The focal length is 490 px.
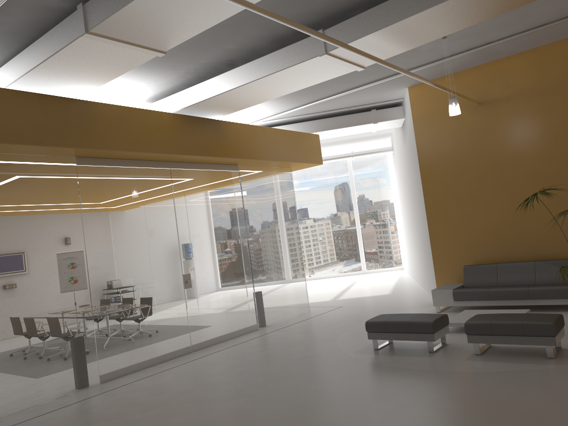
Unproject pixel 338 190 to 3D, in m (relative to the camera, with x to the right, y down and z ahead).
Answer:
(2.05, -0.84, 18.48)

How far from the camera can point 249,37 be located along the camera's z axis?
22.1 feet

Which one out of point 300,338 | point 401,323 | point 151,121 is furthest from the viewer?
point 300,338

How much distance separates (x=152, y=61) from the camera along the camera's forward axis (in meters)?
7.14

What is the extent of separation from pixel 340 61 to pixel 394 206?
12.0m

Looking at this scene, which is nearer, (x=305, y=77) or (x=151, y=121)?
(x=305, y=77)

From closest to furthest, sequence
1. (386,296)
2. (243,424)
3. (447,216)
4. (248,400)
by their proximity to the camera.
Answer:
(243,424) < (248,400) < (447,216) < (386,296)

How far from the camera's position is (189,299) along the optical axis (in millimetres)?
8460

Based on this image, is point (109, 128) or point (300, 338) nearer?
point (109, 128)

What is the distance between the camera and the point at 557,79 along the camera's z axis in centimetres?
856

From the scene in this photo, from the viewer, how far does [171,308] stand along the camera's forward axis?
8.15 metres

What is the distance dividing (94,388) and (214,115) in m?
4.80

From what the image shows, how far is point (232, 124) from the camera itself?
9.13 meters

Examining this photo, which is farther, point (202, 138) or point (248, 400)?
point (202, 138)

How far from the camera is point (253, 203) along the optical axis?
10.1 metres

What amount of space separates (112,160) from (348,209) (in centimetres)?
1191

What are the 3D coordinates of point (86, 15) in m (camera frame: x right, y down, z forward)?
(-2.05, -2.05, 5.10)

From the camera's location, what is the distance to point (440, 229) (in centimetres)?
997

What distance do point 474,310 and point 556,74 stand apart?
4356 millimetres

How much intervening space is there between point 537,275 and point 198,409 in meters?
6.24

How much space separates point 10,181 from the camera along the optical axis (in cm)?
642

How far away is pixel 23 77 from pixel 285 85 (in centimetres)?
356

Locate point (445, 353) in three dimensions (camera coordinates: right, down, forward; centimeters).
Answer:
(206, 179, 627)
